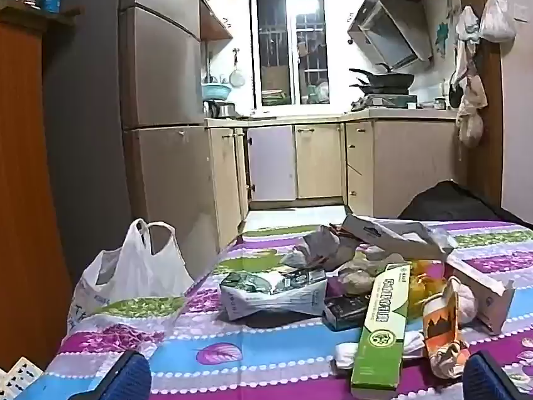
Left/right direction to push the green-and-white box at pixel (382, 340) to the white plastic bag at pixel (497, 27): right.
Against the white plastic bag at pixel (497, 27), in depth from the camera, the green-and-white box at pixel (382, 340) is closer.
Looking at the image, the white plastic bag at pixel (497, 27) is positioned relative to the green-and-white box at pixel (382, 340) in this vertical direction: up.
